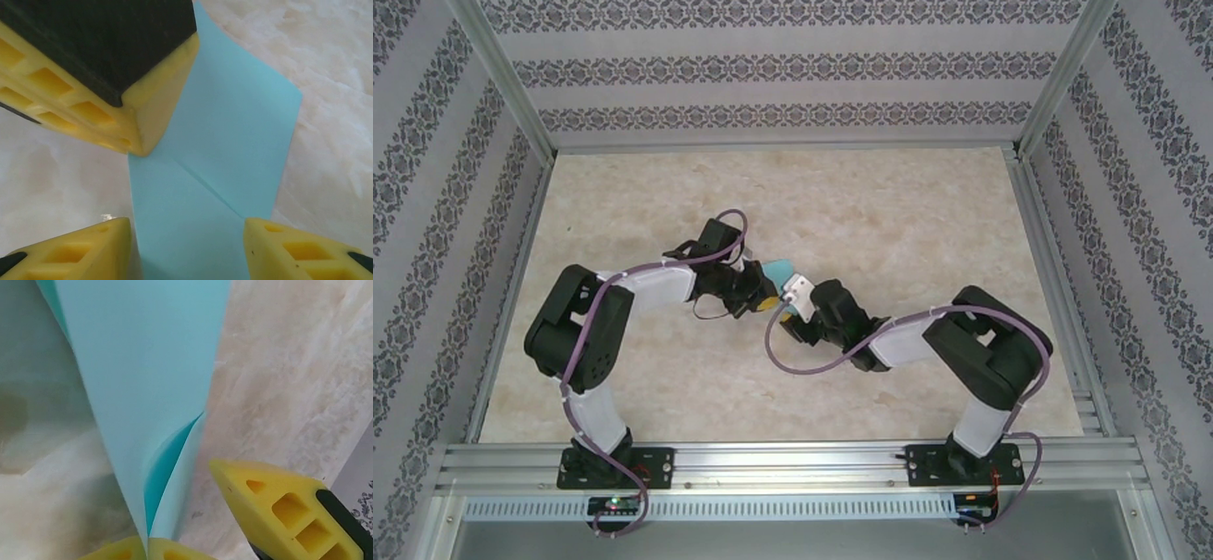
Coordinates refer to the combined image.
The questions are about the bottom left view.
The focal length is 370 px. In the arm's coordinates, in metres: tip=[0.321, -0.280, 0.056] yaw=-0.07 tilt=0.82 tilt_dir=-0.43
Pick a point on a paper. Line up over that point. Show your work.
Paper: pixel (142, 335)
Going straight down, the gripper lands at: (56, 469)
Offset right in the image ≈ 0.038 m
Offset up in the image ≈ 0.033 m
Image right, in the arm's axes = (cos(yaw), sin(yaw)) = (cos(-0.07), sin(-0.07)) = (0.998, -0.070)
Image up, in the arm's axes = (-sin(yaw), cos(yaw)) = (0.070, 0.998)
Move = offset right * image right + offset up * image up = 0.038 * (0.998, -0.070) + 0.033 * (0.070, 0.998) = (0.040, 0.030) m
Target = tip + move = (0.321, -0.280) + (0.040, 0.030) = (0.361, -0.250) m
Length of the move = sqrt(0.040^2 + 0.030^2) = 0.050 m
Already lined up (within 0.02 m)? 0.050 >= 0.02, so no
